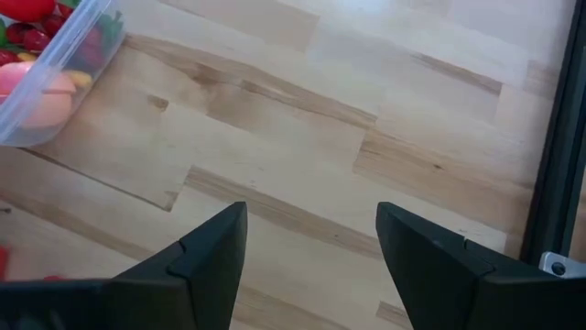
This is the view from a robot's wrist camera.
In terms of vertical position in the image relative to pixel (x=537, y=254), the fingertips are further up.
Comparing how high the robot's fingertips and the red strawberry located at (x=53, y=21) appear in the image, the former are lower.
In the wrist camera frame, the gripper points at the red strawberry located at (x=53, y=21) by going up.
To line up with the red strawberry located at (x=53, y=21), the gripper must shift left.
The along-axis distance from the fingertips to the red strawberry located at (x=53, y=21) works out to 7.4 inches.
